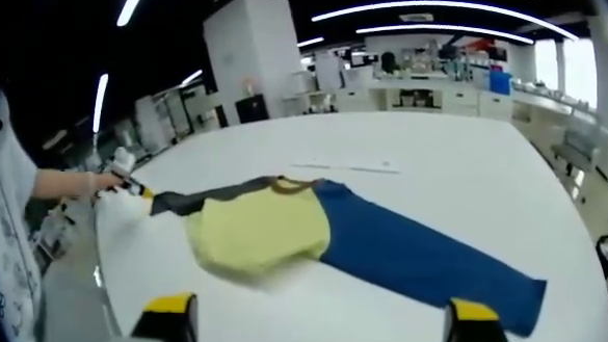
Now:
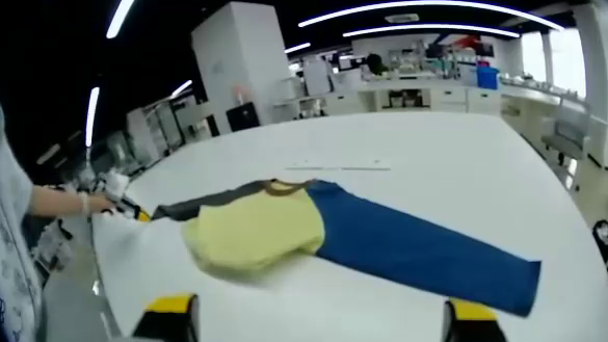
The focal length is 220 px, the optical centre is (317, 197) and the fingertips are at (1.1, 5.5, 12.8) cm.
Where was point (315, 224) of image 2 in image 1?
[321, 226]
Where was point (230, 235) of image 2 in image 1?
[233, 234]
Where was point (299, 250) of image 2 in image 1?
[303, 253]
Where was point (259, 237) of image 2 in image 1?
[263, 238]
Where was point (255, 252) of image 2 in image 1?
[258, 253]
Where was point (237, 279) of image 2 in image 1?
[239, 279]
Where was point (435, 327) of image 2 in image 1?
[437, 336]
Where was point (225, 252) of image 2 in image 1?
[227, 250]
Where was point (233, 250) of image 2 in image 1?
[236, 249]
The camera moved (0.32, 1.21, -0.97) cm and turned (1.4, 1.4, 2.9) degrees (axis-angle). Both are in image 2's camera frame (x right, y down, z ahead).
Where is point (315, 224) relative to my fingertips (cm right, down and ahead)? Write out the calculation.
In image 1: (321, 226)
Lens distortion: small
With the camera's turn undone = (321, 226) rotated by (-1.4, -1.4, -2.9) degrees = (317, 231)
Parallax in y = 231 - 224 = 7 px, too small to triangulate
Depth by eye ≈ 36.5 cm
Right of the camera ≈ -0.3 cm
Down from the camera ≈ 4.3 cm
From the fingertips = (right, down, depth) - fingertips = (-0.3, 4.3, 36.5) - (1.1, 5.5, 12.8) = (-1.4, -1.2, 23.7) cm
Between the fingers? no
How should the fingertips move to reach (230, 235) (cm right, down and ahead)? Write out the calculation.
In image 1: (233, 234)
Lens distortion: small
With the camera's turn undone = (233, 234) rotated by (-1.4, -1.4, -2.9) degrees = (229, 244)
Parallax in y = 244 - 235 = 9 px, too small to triangulate
Depth by eye ≈ 33.2 cm
Right of the camera ≈ -14.0 cm
Down from the camera ≈ 6.0 cm
From the fingertips = (right, down, depth) - fingertips = (-14.0, 6.0, 33.2) - (1.1, 5.5, 12.8) = (-15.1, 0.5, 20.4) cm
Between the fingers? no
